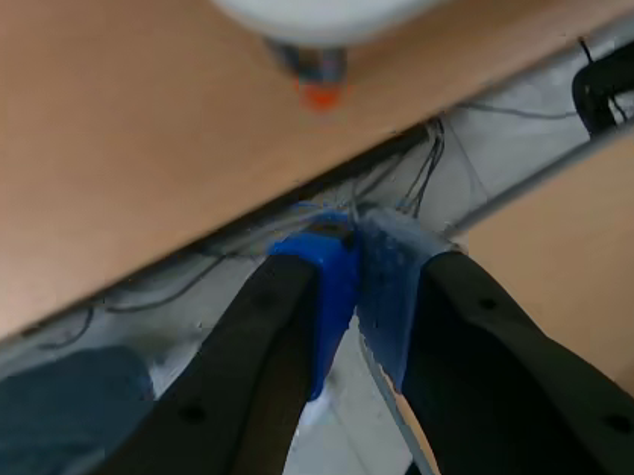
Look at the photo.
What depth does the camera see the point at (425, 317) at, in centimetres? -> 10.3
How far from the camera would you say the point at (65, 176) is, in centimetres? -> 44.6
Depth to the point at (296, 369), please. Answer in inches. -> 3.9
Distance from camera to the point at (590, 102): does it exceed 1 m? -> no
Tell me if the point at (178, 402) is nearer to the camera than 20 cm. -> yes
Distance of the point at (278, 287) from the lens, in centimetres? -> 9.7
